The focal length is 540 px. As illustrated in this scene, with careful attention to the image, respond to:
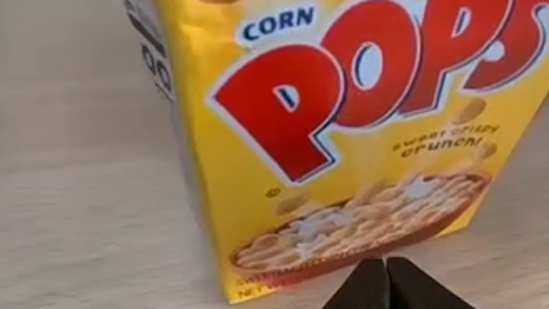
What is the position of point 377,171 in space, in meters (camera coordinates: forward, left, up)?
(0.107, -0.021, -0.003)

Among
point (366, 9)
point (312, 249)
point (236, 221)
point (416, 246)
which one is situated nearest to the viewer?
point (366, 9)

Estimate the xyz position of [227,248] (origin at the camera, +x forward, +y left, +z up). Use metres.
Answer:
(0.112, 0.009, -0.019)

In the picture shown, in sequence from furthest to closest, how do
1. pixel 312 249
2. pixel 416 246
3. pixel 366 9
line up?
pixel 416 246 → pixel 312 249 → pixel 366 9

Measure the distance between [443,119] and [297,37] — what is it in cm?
3.9

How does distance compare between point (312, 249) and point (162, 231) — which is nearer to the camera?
point (312, 249)

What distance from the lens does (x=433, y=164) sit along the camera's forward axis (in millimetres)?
111

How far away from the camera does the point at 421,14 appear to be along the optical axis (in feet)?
0.247

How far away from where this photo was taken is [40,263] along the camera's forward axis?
0.149 m

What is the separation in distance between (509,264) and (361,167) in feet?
0.235

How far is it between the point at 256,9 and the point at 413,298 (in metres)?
0.048

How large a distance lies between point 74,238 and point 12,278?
0.017 metres

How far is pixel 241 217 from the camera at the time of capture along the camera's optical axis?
10.4 centimetres

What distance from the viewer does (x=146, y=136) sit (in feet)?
0.570

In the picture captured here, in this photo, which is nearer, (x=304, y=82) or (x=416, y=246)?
(x=304, y=82)

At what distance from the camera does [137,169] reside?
166 millimetres

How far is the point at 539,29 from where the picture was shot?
3.39 inches

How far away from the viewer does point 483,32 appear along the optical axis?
8.2 cm

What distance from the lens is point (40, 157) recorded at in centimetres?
16.9

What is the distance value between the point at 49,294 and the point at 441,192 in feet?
0.334

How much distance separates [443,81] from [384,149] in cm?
1.8

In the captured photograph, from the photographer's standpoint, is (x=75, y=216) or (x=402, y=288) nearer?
(x=402, y=288)

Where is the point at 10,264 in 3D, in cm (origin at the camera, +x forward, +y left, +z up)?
(14.9, 6.8, -2.9)
